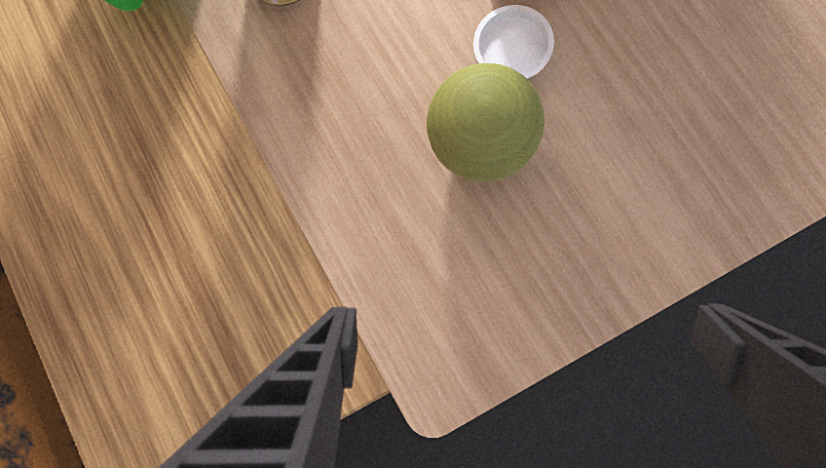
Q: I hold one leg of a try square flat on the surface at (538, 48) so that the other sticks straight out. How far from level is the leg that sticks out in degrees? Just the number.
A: 90
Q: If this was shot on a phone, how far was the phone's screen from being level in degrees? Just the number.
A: 9
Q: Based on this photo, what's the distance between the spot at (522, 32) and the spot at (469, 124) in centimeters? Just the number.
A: 11.0
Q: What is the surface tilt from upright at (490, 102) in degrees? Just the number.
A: 84
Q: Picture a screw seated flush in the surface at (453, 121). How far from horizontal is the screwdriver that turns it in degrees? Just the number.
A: 55
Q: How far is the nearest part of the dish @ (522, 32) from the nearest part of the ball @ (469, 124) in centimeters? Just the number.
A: 1.3
